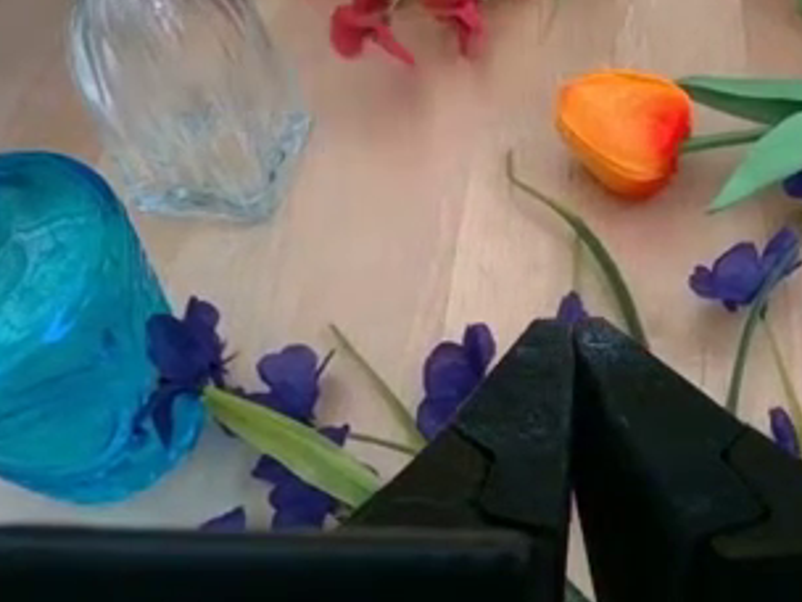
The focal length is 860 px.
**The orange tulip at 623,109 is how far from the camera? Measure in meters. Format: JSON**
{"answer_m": 0.257}

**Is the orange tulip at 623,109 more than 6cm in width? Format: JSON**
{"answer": false}

